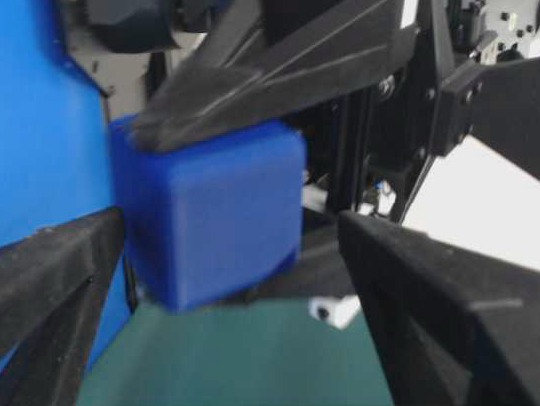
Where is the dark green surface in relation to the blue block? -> The dark green surface is below the blue block in the view.
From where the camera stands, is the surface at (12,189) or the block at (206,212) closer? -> It looks like the block at (206,212) is nearer.
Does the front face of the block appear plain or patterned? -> Plain, without a pattern
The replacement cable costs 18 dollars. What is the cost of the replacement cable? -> 18 dollars
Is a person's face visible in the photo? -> No, it is not.
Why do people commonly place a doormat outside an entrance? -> A doormat allows people to wipe dirt and moisture from their shoes before entering.
